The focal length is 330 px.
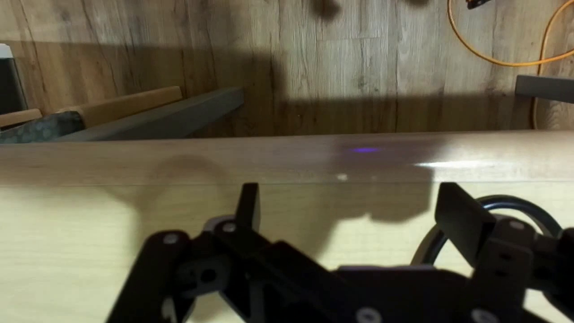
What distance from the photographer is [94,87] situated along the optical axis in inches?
42.46

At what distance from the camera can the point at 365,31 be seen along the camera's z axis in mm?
888

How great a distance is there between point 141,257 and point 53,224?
19.9 centimetres

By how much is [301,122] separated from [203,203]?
2.572 feet

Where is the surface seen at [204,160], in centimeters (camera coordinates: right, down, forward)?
(-5.7, -0.1, 22.1)

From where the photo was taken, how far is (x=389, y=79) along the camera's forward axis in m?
0.913

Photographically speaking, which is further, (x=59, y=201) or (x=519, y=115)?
(x=519, y=115)

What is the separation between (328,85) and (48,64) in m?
0.910

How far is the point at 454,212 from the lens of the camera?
144mm

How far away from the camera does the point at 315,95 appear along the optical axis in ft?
3.149

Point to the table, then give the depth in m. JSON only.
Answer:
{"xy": [67, 250], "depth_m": 0.251}

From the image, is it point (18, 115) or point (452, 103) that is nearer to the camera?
point (452, 103)

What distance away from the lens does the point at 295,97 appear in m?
0.974

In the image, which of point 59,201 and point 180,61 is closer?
point 59,201

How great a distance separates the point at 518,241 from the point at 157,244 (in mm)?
117

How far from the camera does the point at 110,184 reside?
0.230m

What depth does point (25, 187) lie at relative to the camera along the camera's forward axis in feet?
0.792

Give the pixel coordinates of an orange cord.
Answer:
(488, 58)

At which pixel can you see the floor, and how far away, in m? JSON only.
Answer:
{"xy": [349, 67], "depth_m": 0.921}

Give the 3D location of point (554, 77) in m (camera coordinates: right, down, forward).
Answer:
(0.606, -0.193, 0.753)
